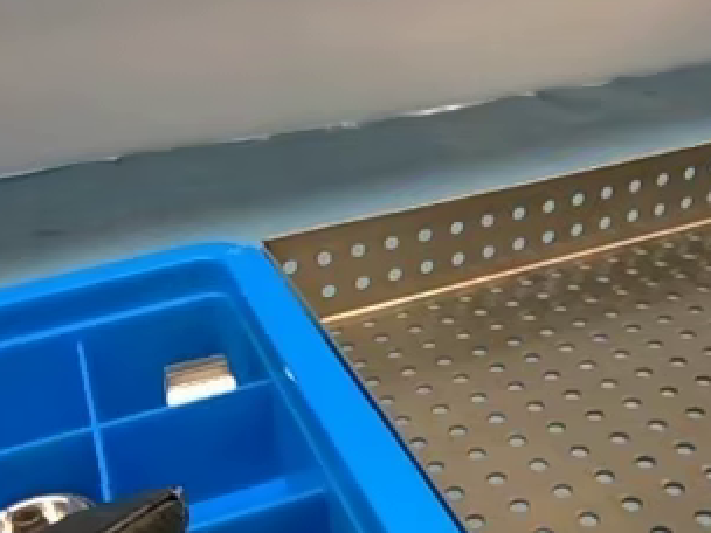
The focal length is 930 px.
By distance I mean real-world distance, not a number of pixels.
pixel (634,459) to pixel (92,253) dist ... 12.0 inches.
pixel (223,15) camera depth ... 23.0 inches.
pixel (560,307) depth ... 15.2 inches.
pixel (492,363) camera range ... 13.7 inches.
